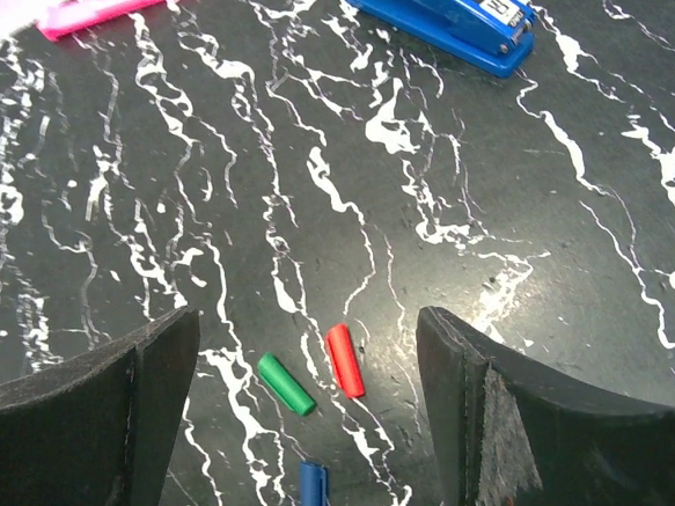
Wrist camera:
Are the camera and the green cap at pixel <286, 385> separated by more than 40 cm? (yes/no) No.
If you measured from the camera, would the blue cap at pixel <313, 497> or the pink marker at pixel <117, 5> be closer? The blue cap.
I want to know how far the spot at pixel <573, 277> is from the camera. Around 25.6 cm.
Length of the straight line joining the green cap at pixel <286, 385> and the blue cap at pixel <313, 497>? Around 6.2 cm.
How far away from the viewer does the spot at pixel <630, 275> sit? Around 24.9 cm.
